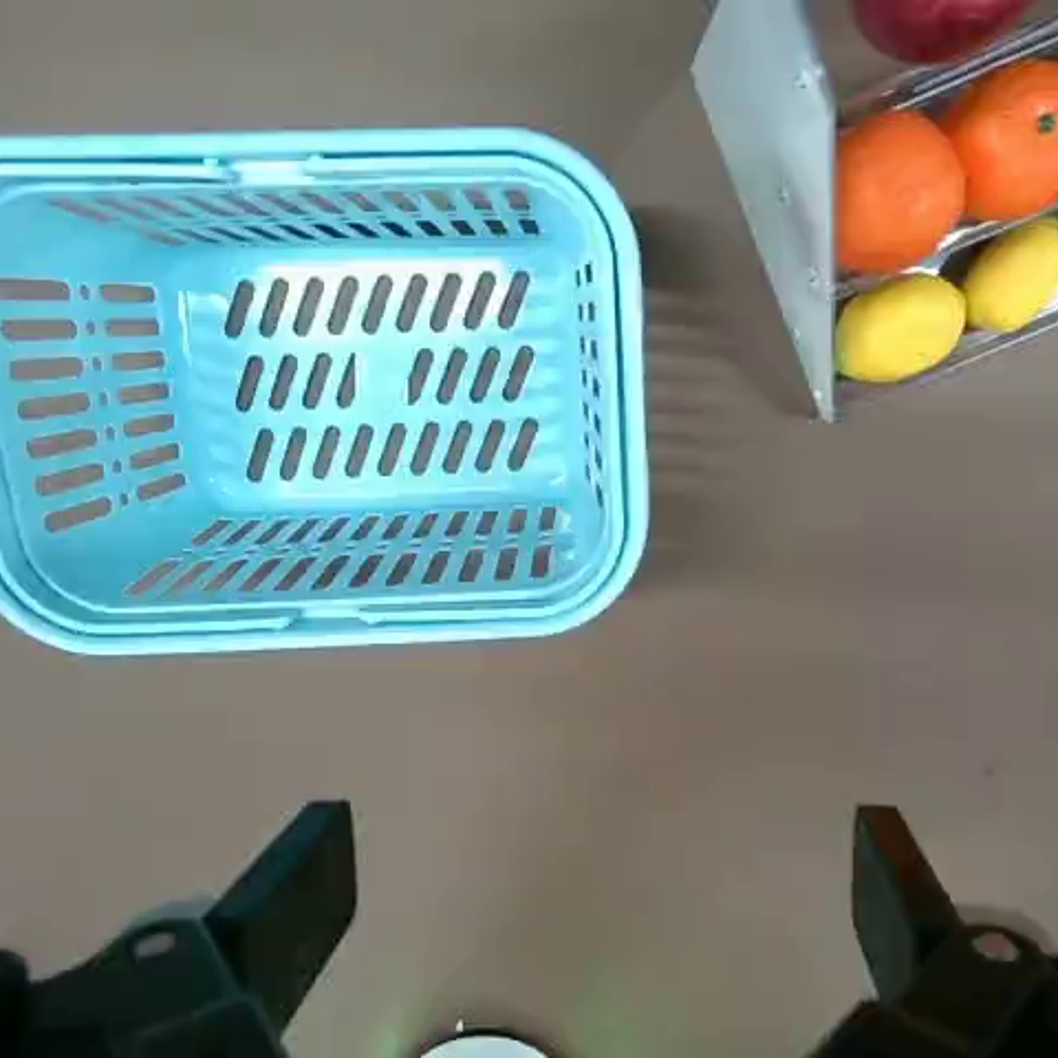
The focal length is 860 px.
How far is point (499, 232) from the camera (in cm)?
51.6
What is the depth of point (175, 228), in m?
0.469
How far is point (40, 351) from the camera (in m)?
0.426
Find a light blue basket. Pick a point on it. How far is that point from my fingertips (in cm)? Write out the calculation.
Where the fingertips would meet: pixel (608, 818), depth ≈ 15.6 cm
Light blue basket: pixel (294, 386), depth ≈ 55.9 cm
Forward = object depth - fingertip depth = 55.9 - 15.6 = 40.3 cm
Right of the fingertips ≈ -22.8 cm
Down from the fingertips ≈ -15.2 cm
Total distance = √(forward² + right² + down²) = √(40.3² + (-22.8)² + (-15.2)²) = 48.7 cm
